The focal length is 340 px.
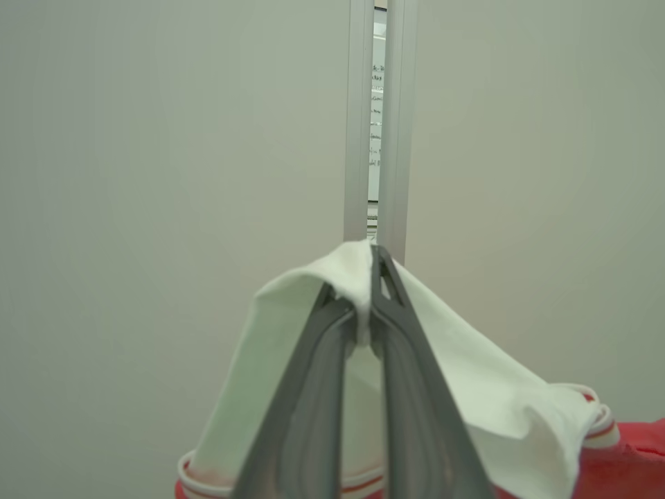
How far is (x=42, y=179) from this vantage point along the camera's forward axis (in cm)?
34.6

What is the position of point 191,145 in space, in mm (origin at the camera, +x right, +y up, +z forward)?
(-154, 114, 372)

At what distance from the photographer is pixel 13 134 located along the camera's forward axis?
0.34 m

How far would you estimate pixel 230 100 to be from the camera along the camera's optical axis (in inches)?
14.75

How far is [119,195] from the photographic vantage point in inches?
14.29

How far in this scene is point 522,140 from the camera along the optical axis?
0.45m

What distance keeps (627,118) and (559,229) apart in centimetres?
21.2

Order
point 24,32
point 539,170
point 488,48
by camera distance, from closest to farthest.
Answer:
1. point 24,32
2. point 488,48
3. point 539,170

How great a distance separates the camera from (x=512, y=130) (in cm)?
44.1

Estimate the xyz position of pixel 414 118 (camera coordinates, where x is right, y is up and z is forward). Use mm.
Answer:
(105, 168, 418)

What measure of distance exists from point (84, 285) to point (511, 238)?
1.731 feet

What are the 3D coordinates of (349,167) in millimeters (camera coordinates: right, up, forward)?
(21, 101, 409)

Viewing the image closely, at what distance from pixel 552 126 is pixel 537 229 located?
0.15 m

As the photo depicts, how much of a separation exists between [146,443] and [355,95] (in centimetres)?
47.7

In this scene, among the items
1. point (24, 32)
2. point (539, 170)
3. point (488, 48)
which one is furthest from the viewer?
point (539, 170)

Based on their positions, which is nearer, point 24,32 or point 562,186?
point 24,32

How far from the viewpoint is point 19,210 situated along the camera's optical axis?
13.57 inches

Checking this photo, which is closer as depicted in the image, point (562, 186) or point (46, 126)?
point (46, 126)

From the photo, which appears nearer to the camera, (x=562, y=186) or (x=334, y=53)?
(x=334, y=53)

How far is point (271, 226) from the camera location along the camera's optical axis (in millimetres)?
398

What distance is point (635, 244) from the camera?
19.96 inches

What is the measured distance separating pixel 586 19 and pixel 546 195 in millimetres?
264

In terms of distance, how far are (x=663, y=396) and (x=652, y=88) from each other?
1.766ft
